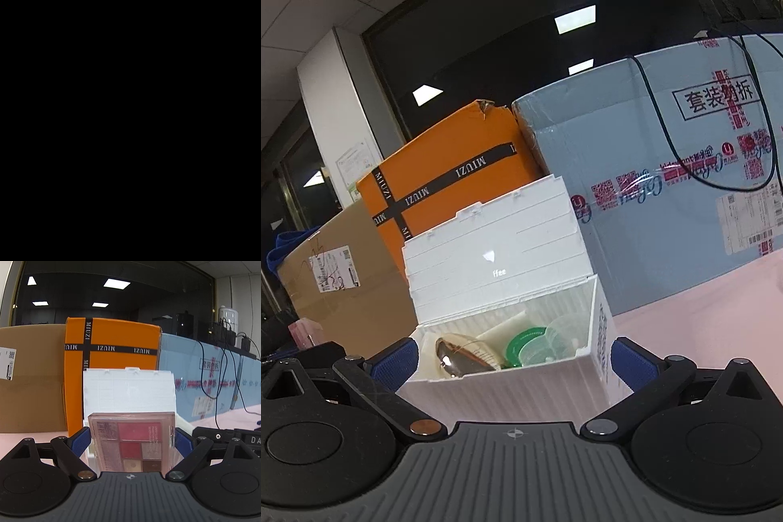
Prompt: please estimate depth for the eyeshadow palette at pixel [133, 442]
Answer in inches.
Response: 5.4in

Prompt: Tell me the distance from the viewpoint to the orange MIUZI box at pixel [114, 344]. Answer in inches.
Response: 12.2in

Prompt: Relative to the brown carton at pixel [16, 382], how far back does the surface at [214, 273] sit, in inches?
Response: 66.9in

Prompt: What distance is the surface at [182, 310] from the camera at, in inches?
Response: 131.6in

Prompt: What is the distance between the surface at [214, 273] and the orange MIUZI box at pixel [114, 344], measured point to point, in inches?
Response: 127.7in

